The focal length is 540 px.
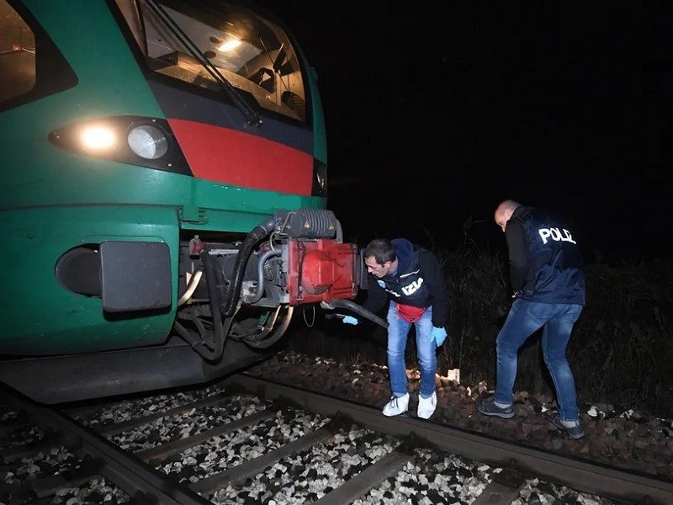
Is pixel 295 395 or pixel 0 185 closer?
pixel 0 185

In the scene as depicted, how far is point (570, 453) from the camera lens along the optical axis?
3453 millimetres

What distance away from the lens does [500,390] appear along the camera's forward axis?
13.0 ft

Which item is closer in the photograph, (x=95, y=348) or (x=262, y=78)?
(x=95, y=348)

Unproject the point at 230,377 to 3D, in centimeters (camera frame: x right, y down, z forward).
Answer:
(-99, 117, 509)

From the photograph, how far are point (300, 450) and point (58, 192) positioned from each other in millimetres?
2176

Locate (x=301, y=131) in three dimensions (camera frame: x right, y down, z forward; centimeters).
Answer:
(-25, -87, 393)

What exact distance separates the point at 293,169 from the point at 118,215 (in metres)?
1.26

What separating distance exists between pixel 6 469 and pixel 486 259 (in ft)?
18.8

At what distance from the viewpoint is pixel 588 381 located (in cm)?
489

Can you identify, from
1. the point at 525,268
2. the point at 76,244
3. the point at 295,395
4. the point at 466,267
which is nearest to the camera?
the point at 76,244

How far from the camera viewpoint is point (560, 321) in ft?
12.5

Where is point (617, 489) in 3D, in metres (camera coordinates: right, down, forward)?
(1.50, 1.27, 2.89)

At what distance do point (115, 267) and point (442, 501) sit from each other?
84.4 inches

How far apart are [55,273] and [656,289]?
20.3 feet

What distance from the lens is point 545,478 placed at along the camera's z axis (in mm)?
3098

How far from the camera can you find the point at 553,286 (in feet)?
12.1

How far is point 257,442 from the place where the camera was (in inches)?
149

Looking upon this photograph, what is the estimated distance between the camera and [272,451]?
3565mm

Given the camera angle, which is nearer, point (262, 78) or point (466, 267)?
point (262, 78)

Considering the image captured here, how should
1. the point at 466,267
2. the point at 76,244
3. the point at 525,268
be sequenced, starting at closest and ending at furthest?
1. the point at 76,244
2. the point at 525,268
3. the point at 466,267

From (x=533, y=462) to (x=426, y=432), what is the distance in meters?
0.71

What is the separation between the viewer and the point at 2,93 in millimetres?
3242
